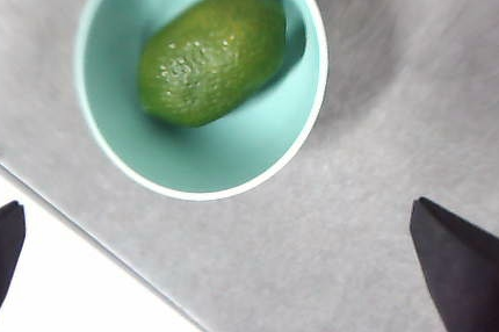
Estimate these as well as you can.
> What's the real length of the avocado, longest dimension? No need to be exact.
83 mm
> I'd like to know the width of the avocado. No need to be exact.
52 mm
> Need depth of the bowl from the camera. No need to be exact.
264 mm
